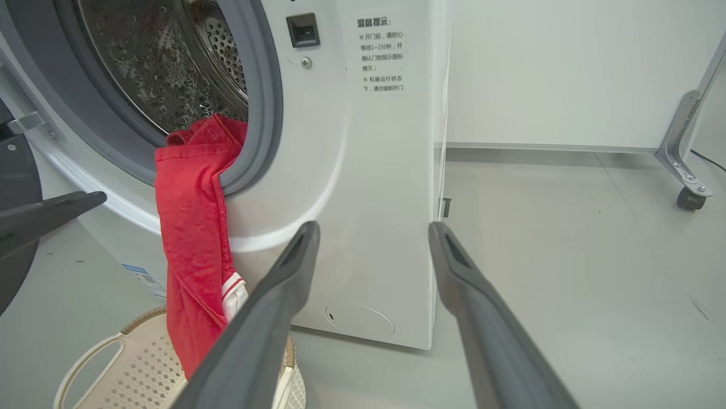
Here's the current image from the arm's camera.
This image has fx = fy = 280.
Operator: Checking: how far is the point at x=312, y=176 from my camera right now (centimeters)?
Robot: roughly 26.7 centimeters
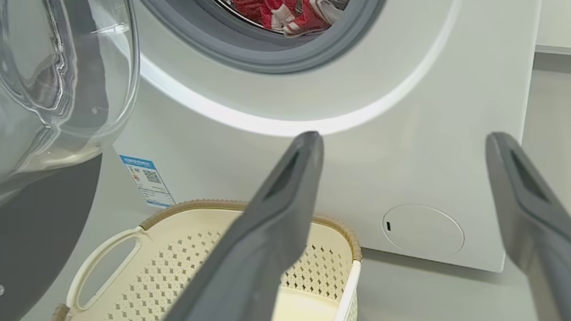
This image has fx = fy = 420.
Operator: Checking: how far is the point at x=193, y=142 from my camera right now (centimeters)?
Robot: roughly 55.9 centimeters
